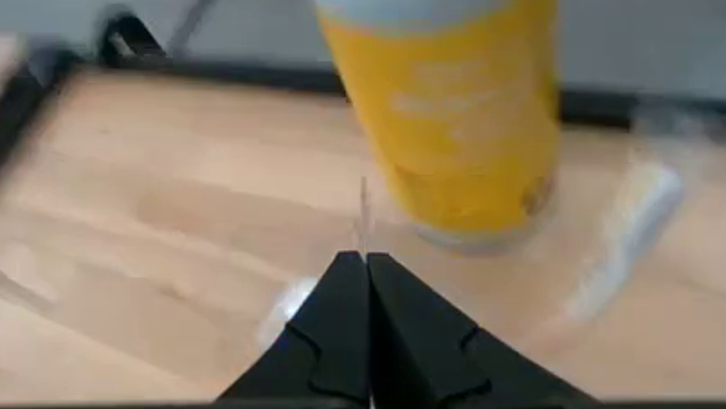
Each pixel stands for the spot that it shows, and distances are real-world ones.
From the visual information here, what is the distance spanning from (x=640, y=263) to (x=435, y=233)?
0.116 meters

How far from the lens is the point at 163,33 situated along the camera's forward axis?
2.104 metres

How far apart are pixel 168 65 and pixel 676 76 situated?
4.287 feet

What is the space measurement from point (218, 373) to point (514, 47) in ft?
0.878

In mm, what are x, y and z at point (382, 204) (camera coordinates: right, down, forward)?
(13, 0, 413)

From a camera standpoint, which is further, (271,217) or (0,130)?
(0,130)

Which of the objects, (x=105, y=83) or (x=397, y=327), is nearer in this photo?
(x=397, y=327)

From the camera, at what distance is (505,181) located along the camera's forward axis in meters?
0.317

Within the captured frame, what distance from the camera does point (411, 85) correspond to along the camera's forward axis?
0.255 metres

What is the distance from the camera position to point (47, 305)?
1.457ft

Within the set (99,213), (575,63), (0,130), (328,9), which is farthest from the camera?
(575,63)

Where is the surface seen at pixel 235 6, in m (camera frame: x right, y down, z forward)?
(-0.468, -0.722, 2.075)

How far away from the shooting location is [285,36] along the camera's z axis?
190.6cm

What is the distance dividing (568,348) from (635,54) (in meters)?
1.386

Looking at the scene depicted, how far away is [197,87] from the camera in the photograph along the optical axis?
535 millimetres

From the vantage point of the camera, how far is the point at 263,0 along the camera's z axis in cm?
204.7

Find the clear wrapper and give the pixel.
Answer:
[368, 220]

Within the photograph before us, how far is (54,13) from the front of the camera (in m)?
2.405
